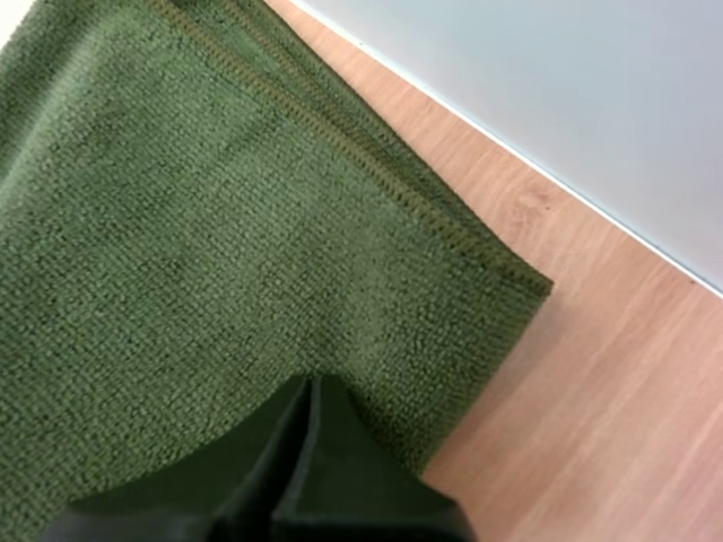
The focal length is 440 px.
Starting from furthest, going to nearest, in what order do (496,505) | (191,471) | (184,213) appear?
(184,213), (496,505), (191,471)

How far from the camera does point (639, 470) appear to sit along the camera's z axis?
0.361 feet

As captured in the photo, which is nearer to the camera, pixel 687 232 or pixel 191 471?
pixel 191 471

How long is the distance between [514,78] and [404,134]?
39mm

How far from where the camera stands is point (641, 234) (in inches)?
4.86

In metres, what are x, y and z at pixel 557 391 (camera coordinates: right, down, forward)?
(0.052, 0.031, 0.118)

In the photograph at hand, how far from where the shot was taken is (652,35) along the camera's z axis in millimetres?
136

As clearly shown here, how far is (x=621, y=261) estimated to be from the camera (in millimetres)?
124

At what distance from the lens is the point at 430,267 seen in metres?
0.119

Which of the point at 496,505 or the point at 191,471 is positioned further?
the point at 496,505

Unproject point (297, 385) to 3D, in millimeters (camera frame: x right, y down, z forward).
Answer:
(-17, 27, 106)

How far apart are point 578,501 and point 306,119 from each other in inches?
5.21

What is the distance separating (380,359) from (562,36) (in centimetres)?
12.0

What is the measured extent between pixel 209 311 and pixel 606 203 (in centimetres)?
11.9

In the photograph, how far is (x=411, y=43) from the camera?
15.1 cm

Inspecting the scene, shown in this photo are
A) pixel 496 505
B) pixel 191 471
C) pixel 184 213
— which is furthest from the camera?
pixel 184 213

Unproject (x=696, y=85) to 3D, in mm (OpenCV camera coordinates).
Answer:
(99, -57, 130)

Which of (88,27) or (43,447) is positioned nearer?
(43,447)

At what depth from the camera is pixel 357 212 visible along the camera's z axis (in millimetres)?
129

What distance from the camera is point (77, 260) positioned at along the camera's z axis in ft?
0.438

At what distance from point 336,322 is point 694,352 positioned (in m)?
0.096

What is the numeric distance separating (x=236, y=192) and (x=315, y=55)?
0.058 m

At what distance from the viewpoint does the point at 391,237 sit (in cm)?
12.4
